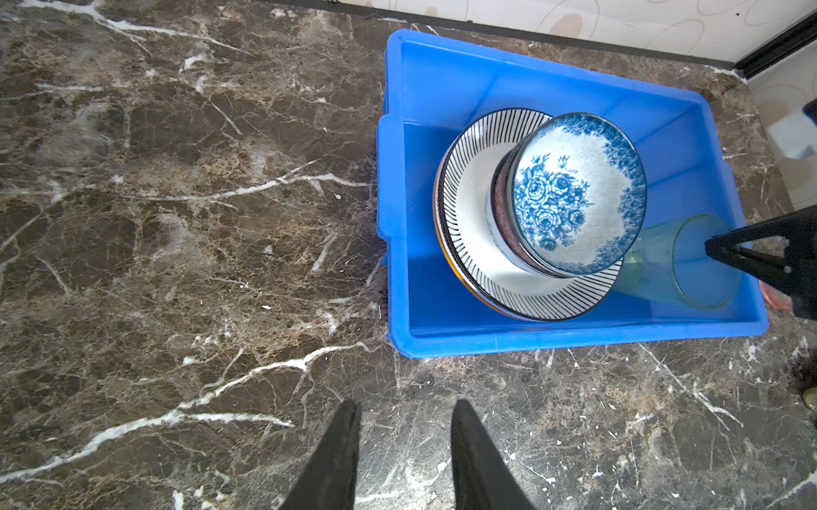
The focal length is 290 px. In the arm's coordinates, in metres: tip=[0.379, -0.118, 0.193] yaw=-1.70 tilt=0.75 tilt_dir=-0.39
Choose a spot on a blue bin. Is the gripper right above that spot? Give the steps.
Blue bin: pixel (452, 80)
Spot straight below the gripper: (356, 366)
Error right in the image ≈ 0.077 m
Error up in the image ≈ 0.245 m
Image right, in the arm's axes = (cos(yaw), sin(yaw)) = (cos(-1.70), sin(-1.70)) = (-0.129, -0.992)
Image up, in the arm's axes = (-sin(yaw), cos(yaw)) = (0.992, -0.129)
Move = error right × image right + error up × image up = 0.077 × (-0.129, -0.992) + 0.245 × (0.992, -0.129) = (0.233, -0.108) m
Target = tip + move = (0.379, -0.118) + (0.233, -0.108) = (0.612, -0.226) m
Distance to move = √(0.233² + (-0.108)²) = 0.257 m
Lined up (within 0.02 m)? 0.257 ≥ 0.02, so no
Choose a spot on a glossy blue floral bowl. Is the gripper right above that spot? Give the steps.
Glossy blue floral bowl: pixel (568, 186)
Spot straight below the gripper: (356, 366)
Error right in the image ≈ 0.183 m
Error up in the image ≈ 0.149 m
Image right, in the arm's axes = (cos(yaw), sin(yaw)) = (cos(-1.70), sin(-1.70)) = (-0.129, -0.992)
Image up, in the arm's axes = (-sin(yaw), cos(yaw)) = (0.992, -0.129)
Move = error right × image right + error up × image up = 0.183 × (-0.129, -0.992) + 0.149 × (0.992, -0.129) = (0.124, -0.201) m
Target = tip + move = (0.379, -0.118) + (0.124, -0.201) = (0.503, -0.319) m
Distance to move = √(0.124² + (-0.201)²) = 0.236 m
Lined up (within 0.02 m)? 0.236 ≥ 0.02, so no
